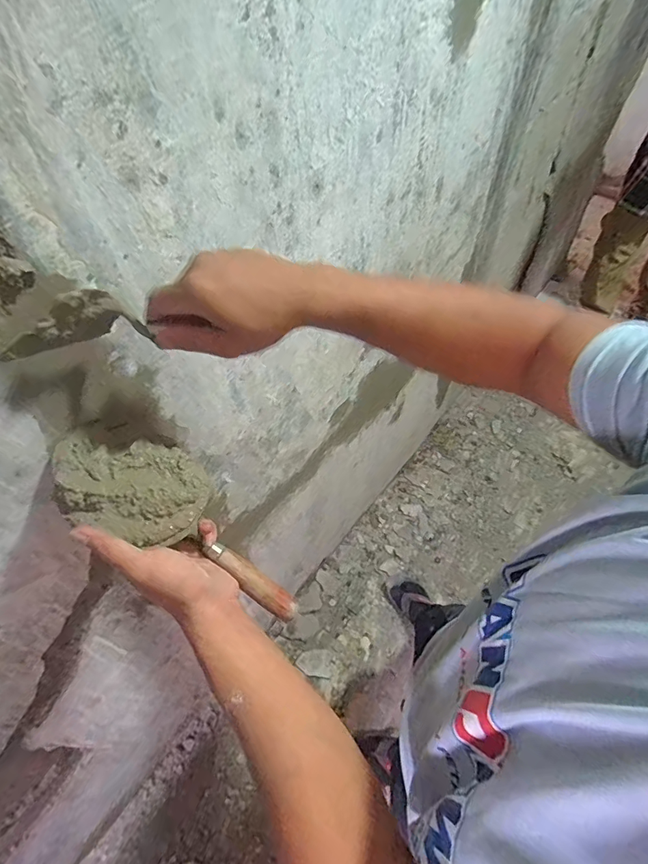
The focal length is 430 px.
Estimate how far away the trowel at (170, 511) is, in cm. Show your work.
Edge pixels: (53, 494), (296, 604)
True size ≈ 25.8 cm
Size in pixels = √((296 − 53)² + (604 − 494)²) = 267 px
Depth = focal length × true size / size in pixels = 430 × 25.8 / 267 = 41.6 cm
